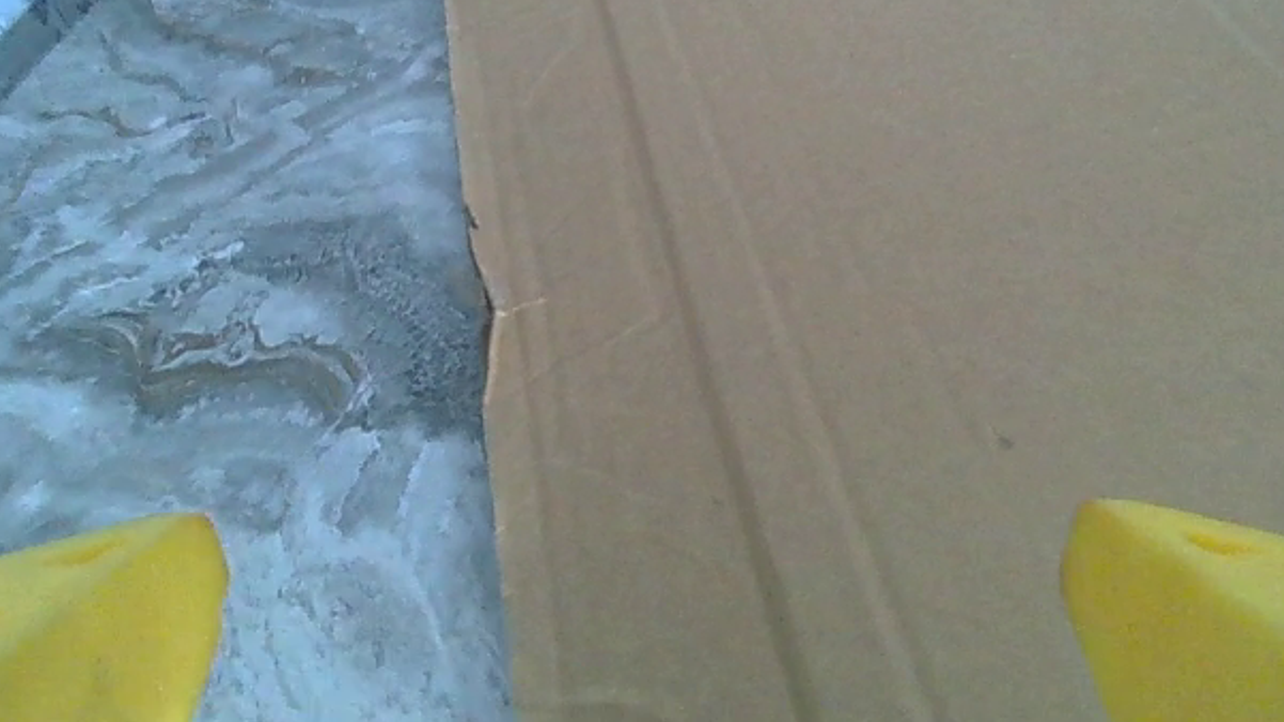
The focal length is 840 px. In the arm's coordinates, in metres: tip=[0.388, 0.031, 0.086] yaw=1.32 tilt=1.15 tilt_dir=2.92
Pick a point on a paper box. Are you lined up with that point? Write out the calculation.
Paper box: at (872, 263)
Spot straight below the gripper: (665, 695)
Gap right in the image: about 0.050 m
Gap up in the image: about 0.088 m
Image right, in the arm's axes = (cos(yaw), sin(yaw)) = (cos(1.32), sin(1.32)) = (0.248, 0.969)
Image up, in the arm's axes = (-sin(yaw), cos(yaw)) = (-0.969, 0.248)
Move = gap right * image right + gap up * image up = 0.050 * (0.248, 0.969) + 0.088 * (-0.969, 0.248) = (-0.073, 0.070) m
New position = tip + move = (0.388, 0.031) + (-0.073, 0.070) = (0.315, 0.101) m
Distance to move = sqrt((-0.073)^2 + 0.070^2) = 0.101 m
Lined up (within 0.02 m)? 0.101 >= 0.02, so no
